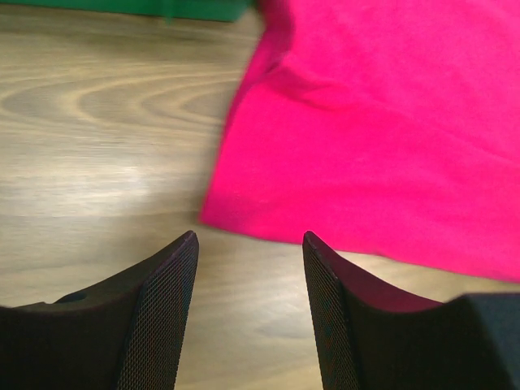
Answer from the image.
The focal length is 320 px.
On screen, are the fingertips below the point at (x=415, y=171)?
yes

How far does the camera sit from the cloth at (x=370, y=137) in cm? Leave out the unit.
23.3

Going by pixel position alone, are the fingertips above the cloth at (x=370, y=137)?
no

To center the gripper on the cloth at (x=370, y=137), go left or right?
right

